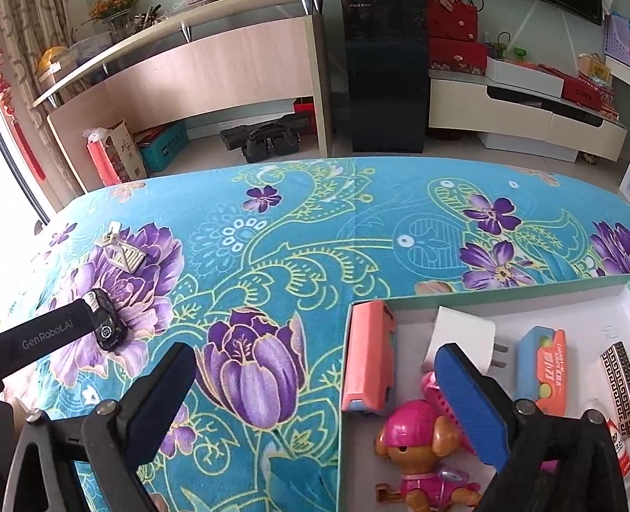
what depth is the spot at <140, 342> at
=> That's 21.4 centimeters.
How far apart, point to point, are the black cabinet near <386, 79> and the wooden counter near <201, 70>?
=> Just about 86.8 centimeters.
Work out how far the car near <104, 319> is from the camera's viewpoint.
=> 21.4 centimeters from the camera.
From this vantage point, how far off is the black cabinet near <386, 79>?
=> It's about 97.7 centimeters away.
Say which is more distant from the camera: the spot at <333, 411> or the wooden counter near <201, 70>.
=> The wooden counter near <201, 70>, I'd say.
does the low TV stand near <529, 122> sit closer to the lens than the spot at <412, 201> does
=> no
If I'm looking through this camera, how far away is the spot at <248, 275>?
=> 25.0 centimeters, roughly.
